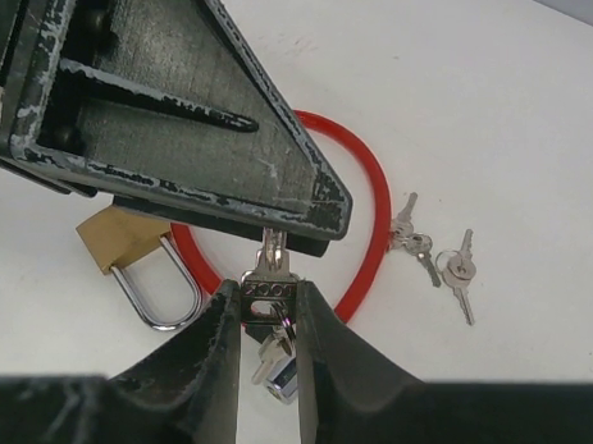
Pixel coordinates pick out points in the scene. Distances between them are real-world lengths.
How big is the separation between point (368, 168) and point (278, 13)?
241 mm

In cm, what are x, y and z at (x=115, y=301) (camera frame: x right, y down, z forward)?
(-12.7, 5.6, 34.3)

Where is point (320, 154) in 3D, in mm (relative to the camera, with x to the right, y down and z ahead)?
(6, -18, 133)

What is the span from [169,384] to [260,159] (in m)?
0.071

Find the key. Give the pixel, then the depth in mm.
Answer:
(270, 259), 154 mm

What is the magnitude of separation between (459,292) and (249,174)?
25.6cm

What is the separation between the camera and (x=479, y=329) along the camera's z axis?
33.2cm

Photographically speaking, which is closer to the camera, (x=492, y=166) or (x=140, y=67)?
(x=140, y=67)

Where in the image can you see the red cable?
(382,207)

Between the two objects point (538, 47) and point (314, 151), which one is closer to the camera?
point (314, 151)

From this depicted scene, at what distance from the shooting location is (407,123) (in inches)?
17.40

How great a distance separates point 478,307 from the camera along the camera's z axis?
341mm

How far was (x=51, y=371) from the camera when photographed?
31.4 centimetres

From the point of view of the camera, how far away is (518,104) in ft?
1.497

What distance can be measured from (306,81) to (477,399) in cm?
46.4

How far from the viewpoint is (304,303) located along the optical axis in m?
0.122

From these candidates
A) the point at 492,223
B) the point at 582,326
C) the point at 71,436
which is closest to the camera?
the point at 71,436

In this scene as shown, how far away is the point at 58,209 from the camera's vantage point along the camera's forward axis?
38.9 cm

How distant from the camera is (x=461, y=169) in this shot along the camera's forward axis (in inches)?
16.20
